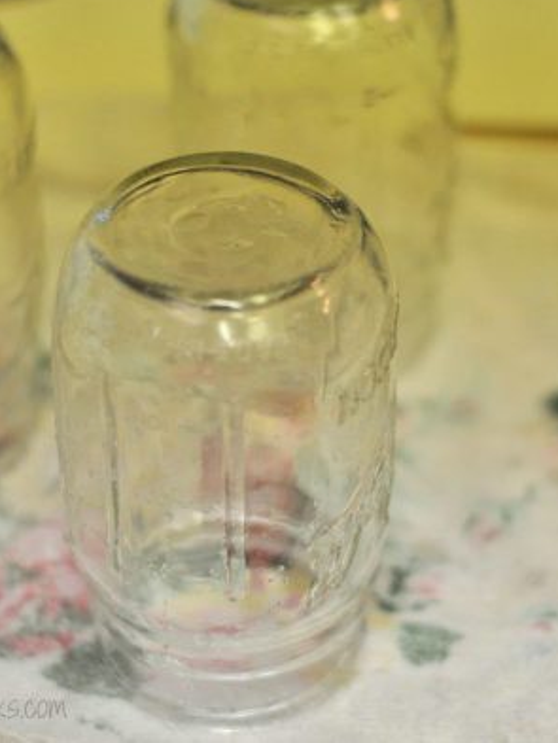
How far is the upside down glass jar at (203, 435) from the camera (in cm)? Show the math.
Edges: (224, 152), (224, 721)
Actual size ≈ 13.8 cm
Size in pixels = 721 - 152 = 569 px
Focal length ≈ 2820 px
Distance from the camera = focal length × actual size / size in pixels = 2820 × 13.8 / 569 = 68.4 cm
